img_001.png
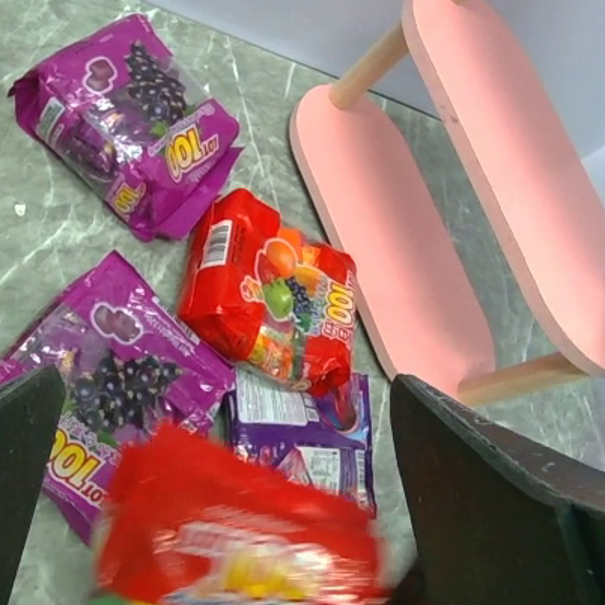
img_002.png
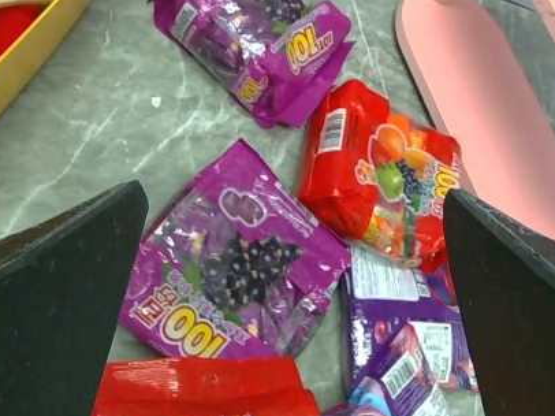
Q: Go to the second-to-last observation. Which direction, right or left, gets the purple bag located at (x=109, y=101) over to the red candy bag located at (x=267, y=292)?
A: right
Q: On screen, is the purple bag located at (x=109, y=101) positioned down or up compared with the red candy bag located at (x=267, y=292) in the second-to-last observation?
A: up
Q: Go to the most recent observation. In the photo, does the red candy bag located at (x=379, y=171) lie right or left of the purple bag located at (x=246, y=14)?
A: right
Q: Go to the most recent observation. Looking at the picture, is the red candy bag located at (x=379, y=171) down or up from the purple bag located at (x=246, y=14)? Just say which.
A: down
